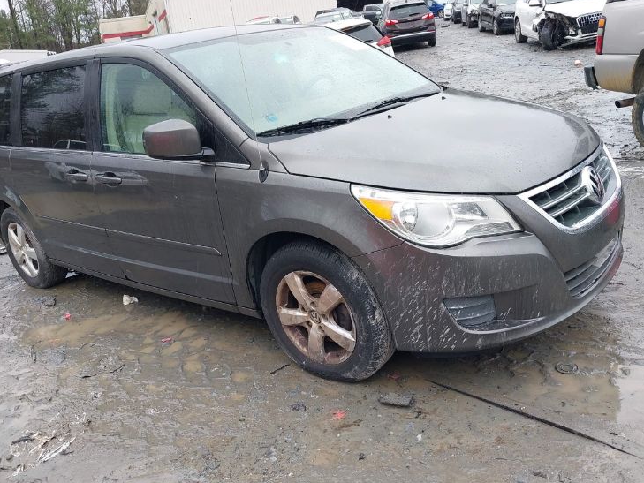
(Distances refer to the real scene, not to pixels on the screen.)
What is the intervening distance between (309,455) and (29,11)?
243 feet

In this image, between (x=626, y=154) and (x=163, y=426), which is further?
(x=626, y=154)

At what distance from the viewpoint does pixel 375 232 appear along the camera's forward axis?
3023 mm

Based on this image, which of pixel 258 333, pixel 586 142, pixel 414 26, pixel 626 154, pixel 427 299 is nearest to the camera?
pixel 427 299

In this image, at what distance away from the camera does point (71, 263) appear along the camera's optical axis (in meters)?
5.02

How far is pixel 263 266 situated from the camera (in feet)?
12.0

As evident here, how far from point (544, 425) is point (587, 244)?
0.85 metres

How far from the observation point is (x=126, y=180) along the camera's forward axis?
13.3 ft

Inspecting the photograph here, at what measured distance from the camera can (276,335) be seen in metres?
3.70

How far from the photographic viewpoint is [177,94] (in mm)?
3742

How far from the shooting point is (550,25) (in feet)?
54.8

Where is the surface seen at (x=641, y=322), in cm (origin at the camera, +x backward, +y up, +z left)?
(-375, -44, -173)

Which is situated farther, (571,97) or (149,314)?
(571,97)

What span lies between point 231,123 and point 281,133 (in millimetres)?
262

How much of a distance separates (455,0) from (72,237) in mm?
38446

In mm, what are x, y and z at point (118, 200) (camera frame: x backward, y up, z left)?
(-4174, 249, 1246)

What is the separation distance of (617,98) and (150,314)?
865 centimetres

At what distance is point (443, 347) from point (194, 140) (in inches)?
63.0

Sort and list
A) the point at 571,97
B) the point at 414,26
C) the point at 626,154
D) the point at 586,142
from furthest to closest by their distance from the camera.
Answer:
1. the point at 414,26
2. the point at 571,97
3. the point at 626,154
4. the point at 586,142

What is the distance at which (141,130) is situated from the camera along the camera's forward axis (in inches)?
157

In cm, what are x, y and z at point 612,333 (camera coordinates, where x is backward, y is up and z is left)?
(-368, -49, -154)

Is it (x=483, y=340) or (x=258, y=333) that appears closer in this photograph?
(x=483, y=340)

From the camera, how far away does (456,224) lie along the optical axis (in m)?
2.98
